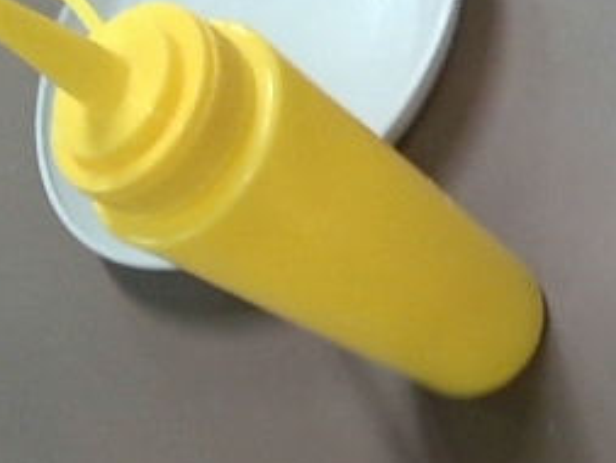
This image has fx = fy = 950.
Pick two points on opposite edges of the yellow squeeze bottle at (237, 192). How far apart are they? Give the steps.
True span ≈ 4.3 cm
Edge pixels: (198, 273), (298, 69)
Span in the image = √((298 - 198)² + (273 - 69)²) = 227 px
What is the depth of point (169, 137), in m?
0.158
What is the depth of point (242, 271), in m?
0.186
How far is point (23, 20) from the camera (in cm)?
15.0
